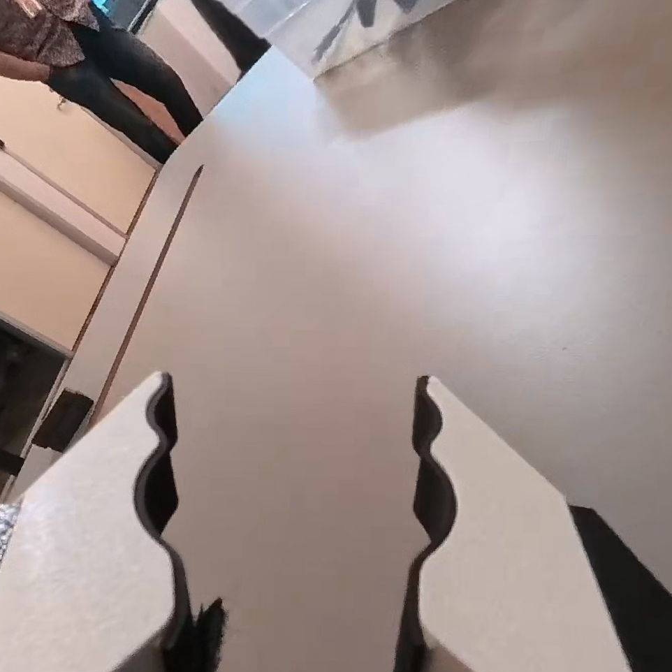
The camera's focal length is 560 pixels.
Input: If you stretched a string from the grey worktop at [569, 236] straight to the surface at [381, 588], how long would it be? (in m)
Output: roughly 0.132 metres
Input: does the grey worktop at [569, 236] exceed 0.12 metres in distance from the camera
Output: yes
Input: Could you estimate how far the surface at [335, 494] is from the camera? (in m)
Output: roughly 0.207 metres
Input: What is the depth value of the surface at [575, 249]? (in m)
Output: roughly 0.198 metres
Input: If I'm looking through this camera, how far away is the surface at [47, 181]? (in m)
Output: roughly 4.458 metres
Input: Say the depth of the surface at [241, 205]. (in m)
Output: roughly 0.486 metres
Input: Of the surface at [640, 154] and the surface at [81, 93], which is a longer way from the camera?
Output: the surface at [81, 93]
Input: Give me the depth of the surface at [381, 588]. (in m)
Output: roughly 0.167 metres
